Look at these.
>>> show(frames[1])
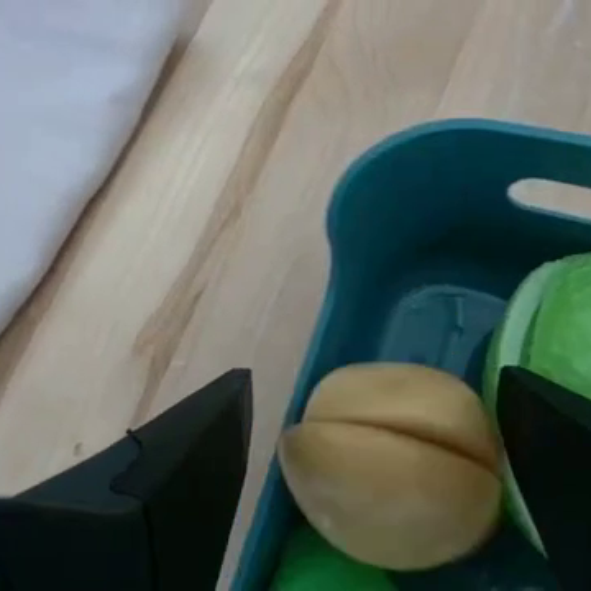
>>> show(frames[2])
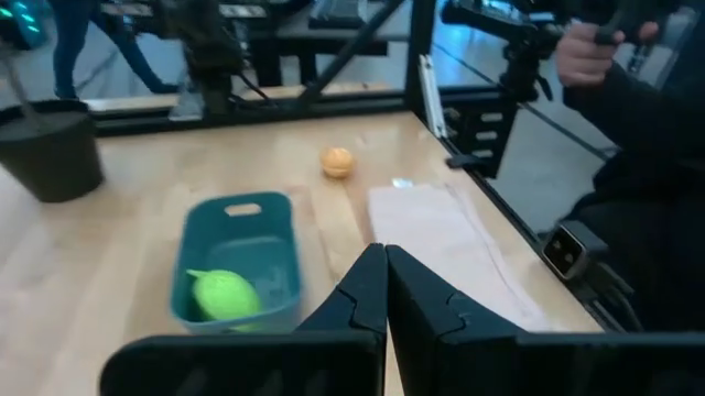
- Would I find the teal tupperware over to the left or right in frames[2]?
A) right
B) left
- B)
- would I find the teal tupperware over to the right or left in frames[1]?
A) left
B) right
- B)
